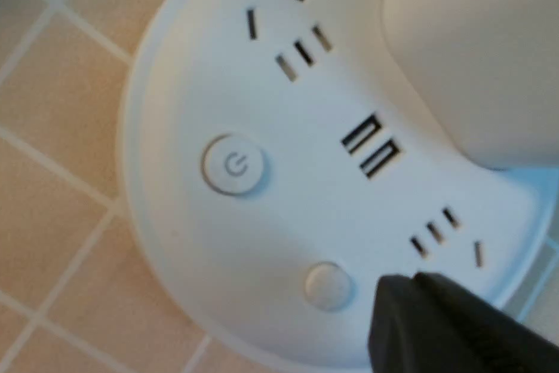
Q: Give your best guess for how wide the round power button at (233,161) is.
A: 1.6 centimeters
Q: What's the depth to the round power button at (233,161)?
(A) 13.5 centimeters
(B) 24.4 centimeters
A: A
